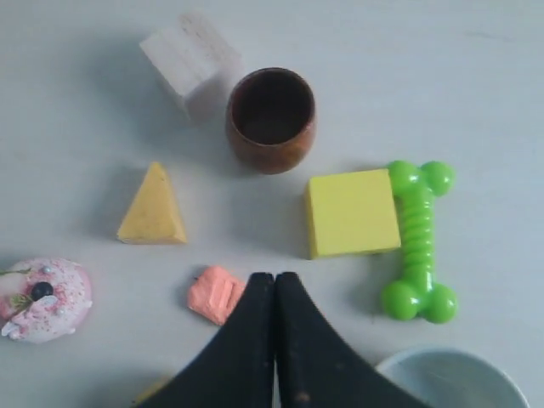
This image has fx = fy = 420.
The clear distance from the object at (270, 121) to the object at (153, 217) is 6.4 cm.
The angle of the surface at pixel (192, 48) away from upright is 88 degrees.
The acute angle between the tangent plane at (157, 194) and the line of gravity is 86 degrees.
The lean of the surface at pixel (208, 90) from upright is 3 degrees.
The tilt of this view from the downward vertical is 10 degrees.
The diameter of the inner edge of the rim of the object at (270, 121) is 5.9 cm.
